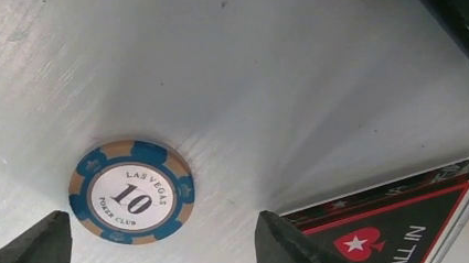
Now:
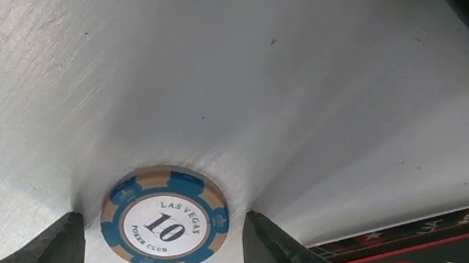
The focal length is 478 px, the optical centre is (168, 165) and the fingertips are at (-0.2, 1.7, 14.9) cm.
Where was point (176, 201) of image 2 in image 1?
[141, 170]
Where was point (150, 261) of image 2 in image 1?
[120, 235]
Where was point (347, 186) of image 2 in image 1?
[308, 152]
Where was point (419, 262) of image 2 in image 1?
[383, 227]
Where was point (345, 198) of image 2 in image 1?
[308, 164]
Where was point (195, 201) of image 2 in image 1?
[160, 170]
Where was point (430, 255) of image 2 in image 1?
[393, 219]
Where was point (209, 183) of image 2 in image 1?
[172, 151]
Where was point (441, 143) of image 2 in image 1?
[396, 105]
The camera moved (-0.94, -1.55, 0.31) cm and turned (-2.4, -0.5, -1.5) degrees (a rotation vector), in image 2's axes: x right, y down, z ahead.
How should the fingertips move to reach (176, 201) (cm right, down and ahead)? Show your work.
Match in image 1: (141, 170)
Lens distortion: small
Corrected for the turn = (141, 170) rotated by (2.4, 0.5, 1.5) degrees = (145, 149)
Parallax in y = 149 - 201 = -52 px
Pixels from centre = 149 - 165 = -16 px
Depth = (focal length * move down - pixels from centre * move ahead) / parallax = (478 * (-1.55) - (-16) * 0.31) / (-52) = (-740.9 - (-4.96)) / (-52) = -735.94 / (-52) = 14.2 cm
Right of the camera = (x - centre x) * depth / focal length = (176 - 168) * 14.2 / 478 = 0.2 cm
Down from the camera = (y - centre y) * depth / focal length = (201 - 165) * 14.2 / 478 = 1.1 cm
From the fingertips = (right, down, depth) - fingertips = (0.2, 1.1, 14.2) - (-0.2, 1.7, 14.9) = (0.4, -0.6, -0.7) cm
Is that point where the fingertips would close? yes
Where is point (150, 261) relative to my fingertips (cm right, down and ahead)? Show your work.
Match in image 1: (120, 235)
Lens distortion: small
Corrected for the turn = (120, 235) rotated by (2.4, 0.5, 1.5) degrees = (123, 213)
Parallax in y = 213 - 261 = -48 px
Pixels from centre = 213 - 165 = 48 px
Depth = (focal length * move down - pixels from centre * move ahead) / parallax = (478 * (-1.55) - 48 * 0.31) / (-48) = (-740.9 - 14.88) / (-48) = -755.78 / (-48) = 15.7 cm
Right of the camera = (x - centre x) * depth / focal length = (150 - 168) * 15.7 / 478 = -0.6 cm
Down from the camera = (y - centre y) * depth / focal length = (261 - 165) * 15.7 / 478 = 3.2 cm
From the fingertips = (right, down, depth) - fingertips = (-0.6, 3.2, 15.7) - (-0.2, 1.7, 14.9) = (-0.4, 1.5, 0.8) cm
Is that point where the fingertips would close? maybe
